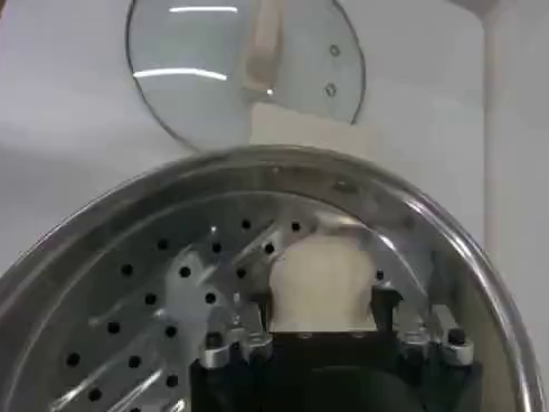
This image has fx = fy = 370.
Prompt: For the spot at (87, 75) and the spot at (210, 219), which is farther from the camera?
Response: spot at (87, 75)

Prompt: Estimate how far from the lens the spot at (431, 214) is. Answer in cm. Leave out the unit.
Response: 21.1

Prompt: is the camera less than 82 centimeters away from the spot at (384, 34)
Answer yes or no.
Response: yes

Prompt: Now find how far the spot at (210, 219) is from the spot at (547, 253). Answer in cm. Leave out the unit.
Response: 39.9

Prompt: Estimate the distance between the camera and the spot at (377, 358). Answer in cm. Leave out the unit.
Response: 12.2

Prompt: Give me the range from the camera to the spot at (547, 253). Answer in cm. Leave out the unit.
Response: 39.9

Prompt: What's the z-distance of the spot at (84, 239) from the camera (cm)? Leave out the unit.
Response: 18.5

